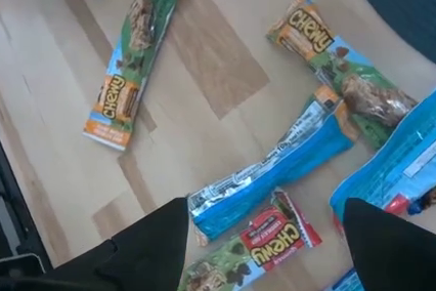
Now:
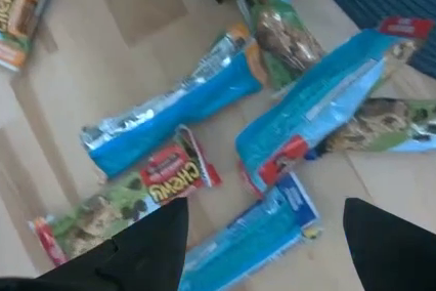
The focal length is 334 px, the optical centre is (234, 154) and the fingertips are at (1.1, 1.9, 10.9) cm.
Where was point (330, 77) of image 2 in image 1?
[427, 130]
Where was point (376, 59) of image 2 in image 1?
out of view
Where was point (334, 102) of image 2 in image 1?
out of view
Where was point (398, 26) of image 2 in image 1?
out of view
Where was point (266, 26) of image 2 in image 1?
[352, 91]
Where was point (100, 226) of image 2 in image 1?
out of view
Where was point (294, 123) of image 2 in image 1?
[396, 181]
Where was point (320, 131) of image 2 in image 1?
[426, 187]
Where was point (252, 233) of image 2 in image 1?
out of view
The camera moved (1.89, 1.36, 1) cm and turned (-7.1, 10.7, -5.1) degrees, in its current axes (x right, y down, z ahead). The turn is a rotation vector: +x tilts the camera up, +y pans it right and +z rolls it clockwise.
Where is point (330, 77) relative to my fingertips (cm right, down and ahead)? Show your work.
In image 1: (427, 130)
Lens distortion: small
Corrected for the turn = (427, 130) rotated by (7.1, -10.7, 5.1) degrees = (356, 105)
Shift in y = 105 − 77 = 28 px
Pixels from centre = 105 − 154 = -49 px
Depth = (focal length × move down − pixels from centre × move ahead) / shift = (334 × 1.36 − (-49) × 1) / 28 = (454.24 − (-49)) / 28 = 503.24 / 28 = 18.0 cm
Right of the camera = (x − centre x) × depth / focal length = (330 − 234) × 18.0 / 334 = 5.2 cm
Down from the camera = (y − centre y) × depth / focal length = (77 − 154) × 18.0 / 334 = -4.1 cm
From the fingertips = (right, down, depth) − fingertips = (5.2, -4.1, 18.0) − (1.1, 1.9, 10.9) = (4.1, -6.0, 7.1) cm
Between the fingers? no
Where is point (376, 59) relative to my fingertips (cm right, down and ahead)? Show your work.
In image 1: out of view, so can't triangulate
Depth by eye ≈ 16.5 cm
Right of the camera = (x − centre x) × depth / focal length = (376 − 234) × 16.5 / 334 = 7.0 cm
Down from the camera = (y − centre y) × depth / focal length = (59 − 154) × 16.5 / 334 = -4.7 cm
From the fingertips = (right, down, depth) − fingertips = (7.0, -4.7, 16.5) − (1.1, 1.9, 10.9) = (5.9, -6.6, 5.6) cm
Between the fingers? no
